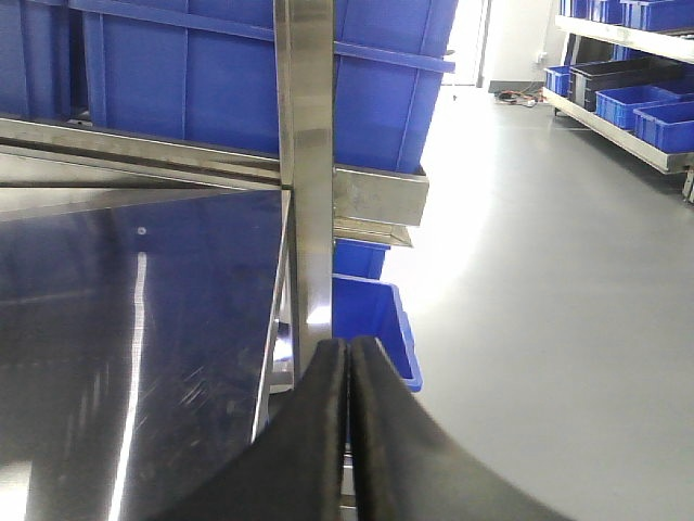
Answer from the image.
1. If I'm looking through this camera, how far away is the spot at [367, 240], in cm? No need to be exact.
Around 78 centimeters
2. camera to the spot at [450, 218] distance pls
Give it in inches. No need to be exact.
Around 102 inches
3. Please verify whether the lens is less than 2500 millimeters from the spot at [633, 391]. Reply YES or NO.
YES
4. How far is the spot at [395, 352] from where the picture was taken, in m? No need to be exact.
Around 1.10 meters
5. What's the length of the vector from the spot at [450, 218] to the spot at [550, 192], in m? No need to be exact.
Around 0.70 meters
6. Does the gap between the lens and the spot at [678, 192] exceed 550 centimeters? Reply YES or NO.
NO
